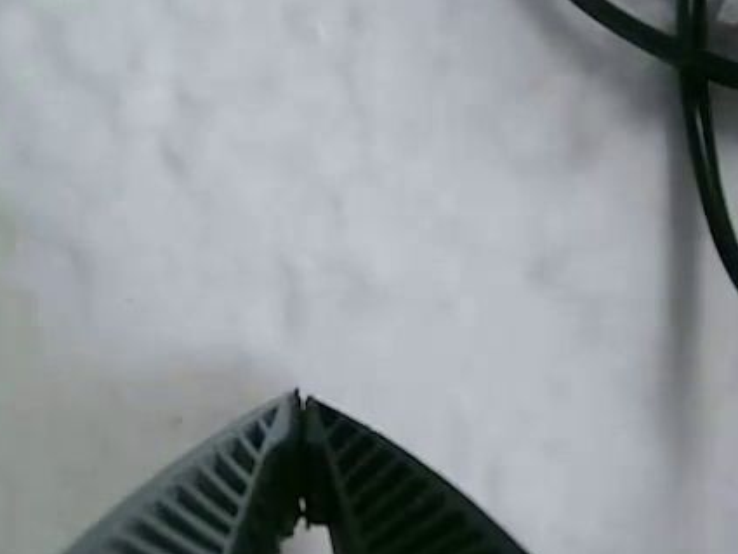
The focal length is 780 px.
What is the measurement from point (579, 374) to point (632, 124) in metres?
0.046

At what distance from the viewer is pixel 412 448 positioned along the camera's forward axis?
139 mm

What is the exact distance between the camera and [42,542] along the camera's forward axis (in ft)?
0.475

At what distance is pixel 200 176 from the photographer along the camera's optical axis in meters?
0.152

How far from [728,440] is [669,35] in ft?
0.237

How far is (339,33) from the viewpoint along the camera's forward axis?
153mm

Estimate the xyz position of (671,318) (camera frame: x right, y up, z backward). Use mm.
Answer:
(52, -7, -137)

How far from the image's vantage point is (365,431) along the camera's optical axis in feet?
0.380

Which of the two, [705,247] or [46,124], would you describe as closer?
[705,247]

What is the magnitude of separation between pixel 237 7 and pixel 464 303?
0.075 metres

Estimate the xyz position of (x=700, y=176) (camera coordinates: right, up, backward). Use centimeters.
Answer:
(5.7, 1.7, -13.7)

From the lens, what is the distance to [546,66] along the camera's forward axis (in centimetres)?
14.7

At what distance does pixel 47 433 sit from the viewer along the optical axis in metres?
0.148

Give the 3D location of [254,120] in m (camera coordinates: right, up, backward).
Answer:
(-0.022, 0.031, -0.153)

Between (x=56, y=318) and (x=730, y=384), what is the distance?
0.123 m

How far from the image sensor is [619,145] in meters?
0.143

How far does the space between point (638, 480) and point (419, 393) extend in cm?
3.9

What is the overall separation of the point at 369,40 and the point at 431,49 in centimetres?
1.2

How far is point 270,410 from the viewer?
12.2 cm

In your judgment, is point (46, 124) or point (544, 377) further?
point (46, 124)
